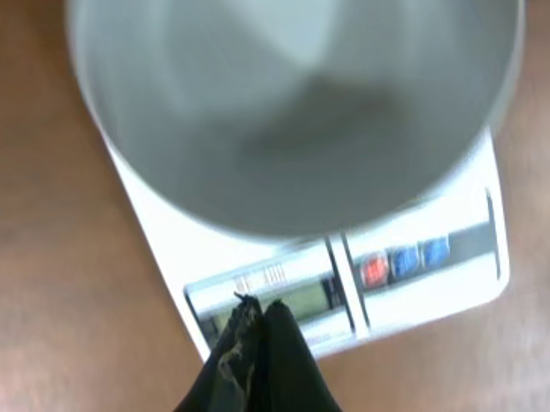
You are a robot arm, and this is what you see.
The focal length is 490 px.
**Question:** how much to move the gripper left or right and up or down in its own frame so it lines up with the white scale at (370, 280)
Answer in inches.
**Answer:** right by 1.8 inches / down by 3.1 inches

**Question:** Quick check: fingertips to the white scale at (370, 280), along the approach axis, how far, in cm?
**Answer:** approx. 10.7 centimeters

